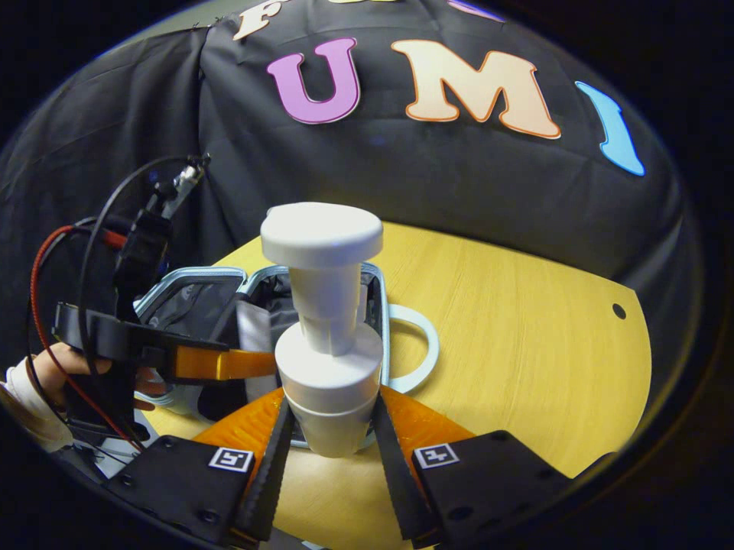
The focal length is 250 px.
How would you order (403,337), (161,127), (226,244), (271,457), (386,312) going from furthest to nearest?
(226,244) → (161,127) → (403,337) → (386,312) → (271,457)

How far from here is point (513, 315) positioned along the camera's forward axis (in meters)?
0.397

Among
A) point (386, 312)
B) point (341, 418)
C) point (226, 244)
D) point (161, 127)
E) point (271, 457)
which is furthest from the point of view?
point (226, 244)

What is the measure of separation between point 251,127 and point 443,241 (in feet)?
2.359

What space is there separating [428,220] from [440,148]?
22.2 centimetres

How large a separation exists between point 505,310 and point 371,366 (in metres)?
0.413

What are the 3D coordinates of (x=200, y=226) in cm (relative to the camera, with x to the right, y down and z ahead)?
(-70.4, -24.7, 86.4)

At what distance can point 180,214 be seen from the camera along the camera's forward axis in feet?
2.552

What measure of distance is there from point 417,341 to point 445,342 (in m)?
0.045

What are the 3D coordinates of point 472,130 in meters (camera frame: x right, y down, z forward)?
(0.251, -0.367, 0.428)

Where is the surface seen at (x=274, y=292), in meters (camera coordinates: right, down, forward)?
(-0.170, 0.036, 0.433)

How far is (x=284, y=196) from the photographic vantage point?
774mm

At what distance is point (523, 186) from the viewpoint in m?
0.459

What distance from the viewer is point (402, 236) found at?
0.650 metres

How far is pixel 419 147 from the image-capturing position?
50.9cm

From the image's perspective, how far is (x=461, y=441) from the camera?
0.227 ft

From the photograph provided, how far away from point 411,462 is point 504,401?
29.4 cm

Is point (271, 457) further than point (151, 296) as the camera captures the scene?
No

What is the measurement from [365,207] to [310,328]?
0.654 meters

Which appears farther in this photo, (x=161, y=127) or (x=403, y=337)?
(x=161, y=127)

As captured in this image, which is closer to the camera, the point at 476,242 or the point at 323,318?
the point at 323,318

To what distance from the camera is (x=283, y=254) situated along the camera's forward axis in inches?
2.52

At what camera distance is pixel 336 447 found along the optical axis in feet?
0.409
